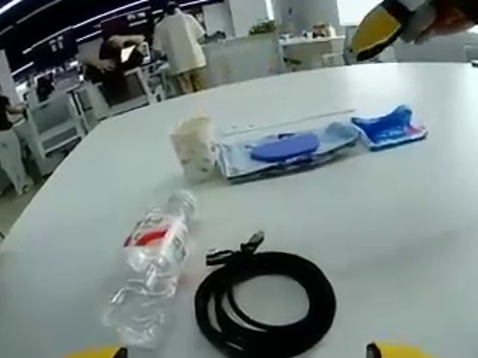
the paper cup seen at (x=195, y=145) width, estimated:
56 mm
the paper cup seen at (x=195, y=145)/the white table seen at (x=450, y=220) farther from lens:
the paper cup
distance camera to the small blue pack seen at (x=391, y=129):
450 mm
